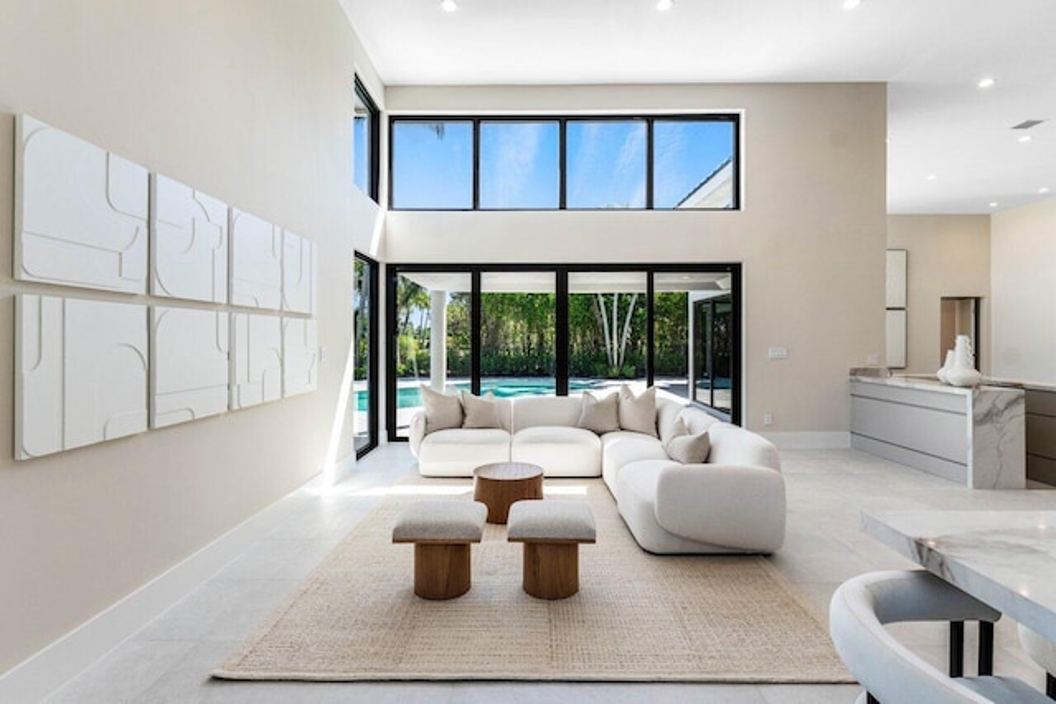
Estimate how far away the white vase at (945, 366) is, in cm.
571.9
